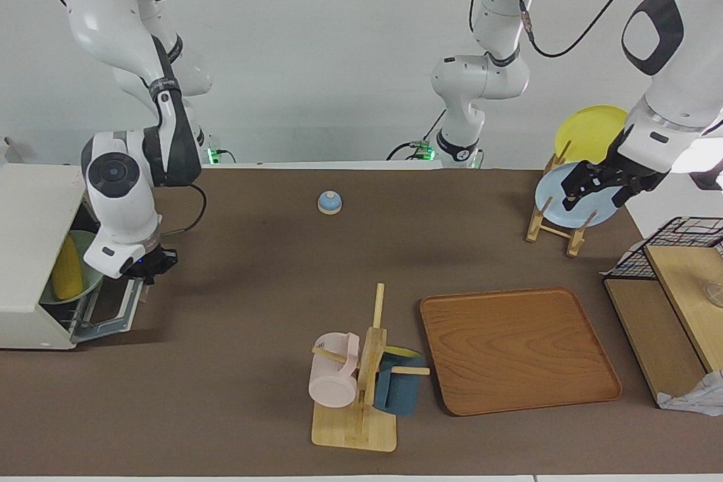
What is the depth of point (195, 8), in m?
1.459
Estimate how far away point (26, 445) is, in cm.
80.7
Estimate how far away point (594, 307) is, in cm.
100.0
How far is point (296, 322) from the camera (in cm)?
96.6
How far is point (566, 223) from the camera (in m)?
1.108
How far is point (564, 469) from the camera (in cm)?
79.7
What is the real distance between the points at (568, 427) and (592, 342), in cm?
20.9
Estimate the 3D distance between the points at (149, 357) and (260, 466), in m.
0.325
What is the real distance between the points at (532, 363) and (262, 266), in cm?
63.5
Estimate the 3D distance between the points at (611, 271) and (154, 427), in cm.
107.9
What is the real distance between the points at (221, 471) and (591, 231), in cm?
103.3
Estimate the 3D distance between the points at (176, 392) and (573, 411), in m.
0.795
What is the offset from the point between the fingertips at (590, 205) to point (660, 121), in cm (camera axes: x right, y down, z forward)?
-3.3, -8.7, -19.6
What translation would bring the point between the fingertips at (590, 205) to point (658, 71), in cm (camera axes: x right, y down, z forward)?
-3.8, -14.9, -20.0
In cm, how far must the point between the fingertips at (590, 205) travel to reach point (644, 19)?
29.8
